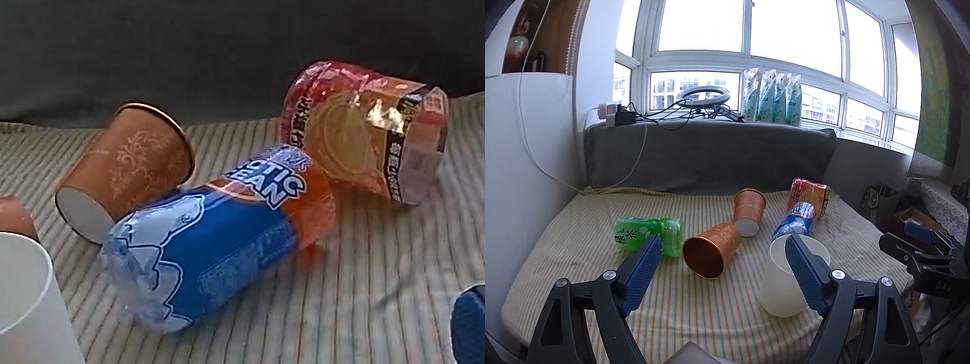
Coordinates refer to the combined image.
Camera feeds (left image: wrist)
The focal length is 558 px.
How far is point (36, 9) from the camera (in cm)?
55.5
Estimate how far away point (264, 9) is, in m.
0.521
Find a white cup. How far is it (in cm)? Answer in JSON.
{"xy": [21, 361], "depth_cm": 17.2}
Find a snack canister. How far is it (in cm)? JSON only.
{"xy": [364, 122], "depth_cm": 33.7}
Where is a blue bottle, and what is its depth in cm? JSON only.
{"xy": [215, 248], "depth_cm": 27.1}
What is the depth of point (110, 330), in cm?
28.8
